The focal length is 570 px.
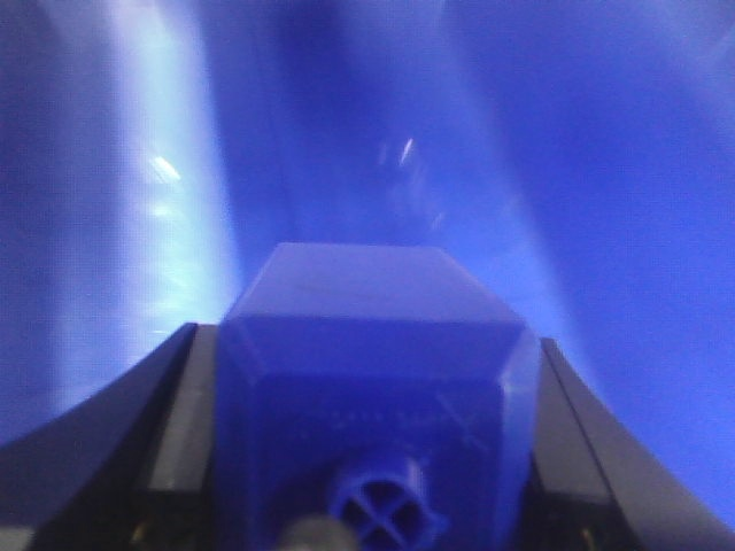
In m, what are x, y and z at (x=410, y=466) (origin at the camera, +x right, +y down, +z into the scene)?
(0.007, 0.027, 0.070)

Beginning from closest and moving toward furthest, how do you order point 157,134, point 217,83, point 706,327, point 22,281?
point 706,327 < point 22,281 < point 157,134 < point 217,83

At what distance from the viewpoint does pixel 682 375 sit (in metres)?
0.262

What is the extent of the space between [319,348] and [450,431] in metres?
0.019

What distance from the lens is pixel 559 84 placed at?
32.1cm

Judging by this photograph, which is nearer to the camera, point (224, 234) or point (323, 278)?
point (323, 278)

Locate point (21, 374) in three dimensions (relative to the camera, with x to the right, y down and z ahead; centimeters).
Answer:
(-17.6, 6.6, 30.1)

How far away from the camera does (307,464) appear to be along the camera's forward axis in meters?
0.071

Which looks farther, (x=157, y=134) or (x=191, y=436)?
(x=157, y=134)

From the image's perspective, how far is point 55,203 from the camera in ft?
1.147

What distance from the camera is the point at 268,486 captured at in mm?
71

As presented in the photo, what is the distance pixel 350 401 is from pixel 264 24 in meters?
0.409

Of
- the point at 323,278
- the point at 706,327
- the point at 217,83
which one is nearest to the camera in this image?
the point at 323,278

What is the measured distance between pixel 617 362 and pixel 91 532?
0.971 ft

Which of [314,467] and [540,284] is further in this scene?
[540,284]

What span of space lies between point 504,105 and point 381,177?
94 mm

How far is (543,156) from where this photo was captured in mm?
343

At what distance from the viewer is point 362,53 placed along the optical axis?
0.434 metres

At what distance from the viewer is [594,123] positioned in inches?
11.72

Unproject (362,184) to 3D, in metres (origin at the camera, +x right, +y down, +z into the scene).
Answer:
(0.005, -0.045, 0.384)

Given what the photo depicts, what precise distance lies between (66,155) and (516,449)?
0.369 meters

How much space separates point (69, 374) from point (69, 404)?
0.64 inches

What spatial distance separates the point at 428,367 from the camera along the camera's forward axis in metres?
0.070
